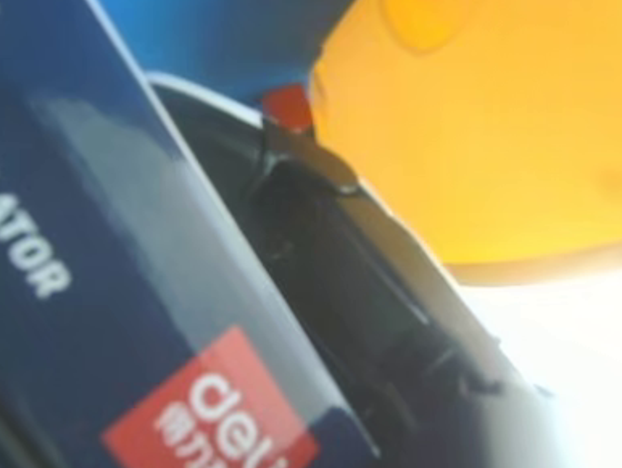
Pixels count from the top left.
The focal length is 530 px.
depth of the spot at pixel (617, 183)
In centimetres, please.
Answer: I'd say 17.5 centimetres.
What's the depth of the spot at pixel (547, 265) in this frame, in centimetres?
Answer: Estimated at 19.3 centimetres.
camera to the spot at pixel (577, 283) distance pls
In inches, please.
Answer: The depth is 7.2 inches.
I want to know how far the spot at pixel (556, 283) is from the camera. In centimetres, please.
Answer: The spot at pixel (556, 283) sits about 19.0 centimetres away.
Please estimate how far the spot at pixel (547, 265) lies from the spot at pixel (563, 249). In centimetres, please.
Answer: About 0.8 centimetres apart.
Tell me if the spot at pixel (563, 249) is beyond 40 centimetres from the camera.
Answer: no
